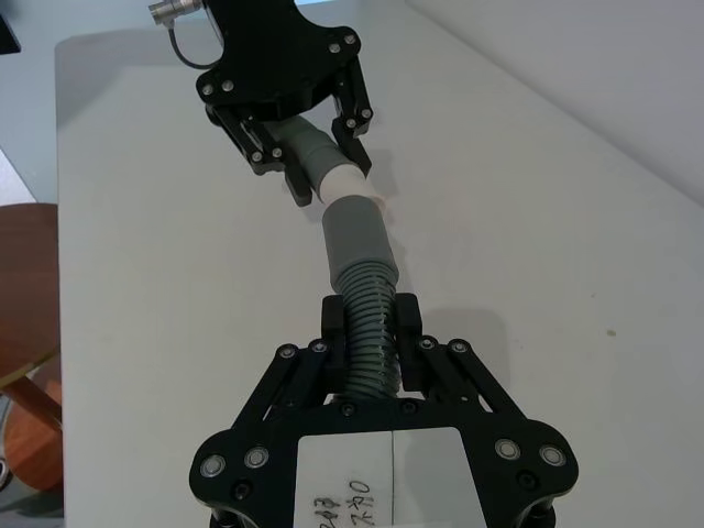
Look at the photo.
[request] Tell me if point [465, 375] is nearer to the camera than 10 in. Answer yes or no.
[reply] Yes
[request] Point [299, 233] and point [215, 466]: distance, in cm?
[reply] 26.0 cm
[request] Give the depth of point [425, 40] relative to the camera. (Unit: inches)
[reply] 21.6 in
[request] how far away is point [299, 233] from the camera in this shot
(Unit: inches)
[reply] 14.1 in
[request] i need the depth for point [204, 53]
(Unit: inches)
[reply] 22.7 in
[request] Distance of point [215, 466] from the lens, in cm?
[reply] 10.9 cm
